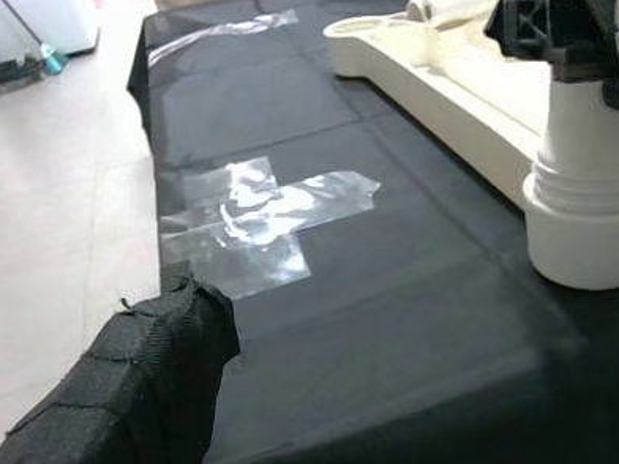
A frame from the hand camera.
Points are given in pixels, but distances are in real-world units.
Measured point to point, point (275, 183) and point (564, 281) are 0.201m apart.
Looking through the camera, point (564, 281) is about 0.264m away.
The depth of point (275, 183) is 0.409m.
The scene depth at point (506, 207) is 0.332m.
